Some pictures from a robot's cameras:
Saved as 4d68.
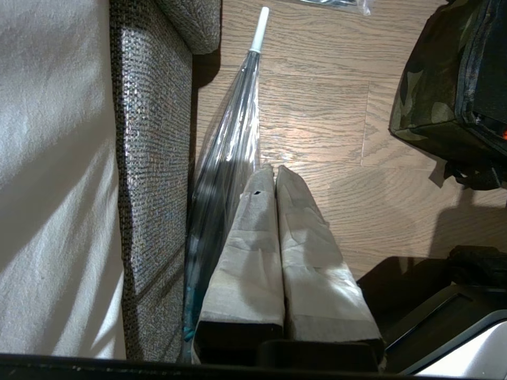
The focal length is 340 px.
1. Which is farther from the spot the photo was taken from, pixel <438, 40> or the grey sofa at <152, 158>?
pixel <438, 40>
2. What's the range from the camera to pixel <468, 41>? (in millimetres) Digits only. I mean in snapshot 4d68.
392
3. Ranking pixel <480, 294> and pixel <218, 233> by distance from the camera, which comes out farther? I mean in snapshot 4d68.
pixel <218, 233>
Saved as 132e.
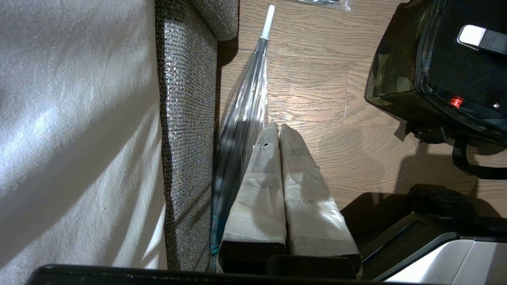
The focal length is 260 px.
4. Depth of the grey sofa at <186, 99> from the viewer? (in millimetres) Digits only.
269
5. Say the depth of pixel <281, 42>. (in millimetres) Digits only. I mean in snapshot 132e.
533
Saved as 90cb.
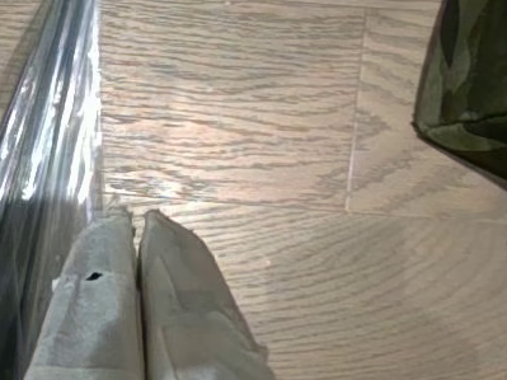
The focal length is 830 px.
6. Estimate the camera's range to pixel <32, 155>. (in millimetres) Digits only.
512
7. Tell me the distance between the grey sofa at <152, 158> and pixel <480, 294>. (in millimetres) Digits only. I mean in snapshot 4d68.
353
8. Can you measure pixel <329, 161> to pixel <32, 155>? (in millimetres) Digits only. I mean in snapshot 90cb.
198
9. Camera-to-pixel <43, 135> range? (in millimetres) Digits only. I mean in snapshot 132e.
103
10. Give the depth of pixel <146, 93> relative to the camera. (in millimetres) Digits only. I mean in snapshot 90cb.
554
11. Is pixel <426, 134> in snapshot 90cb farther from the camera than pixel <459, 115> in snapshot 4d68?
yes
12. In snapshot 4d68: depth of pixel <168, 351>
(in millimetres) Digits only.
356
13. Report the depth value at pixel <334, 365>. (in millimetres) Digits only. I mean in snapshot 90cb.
582
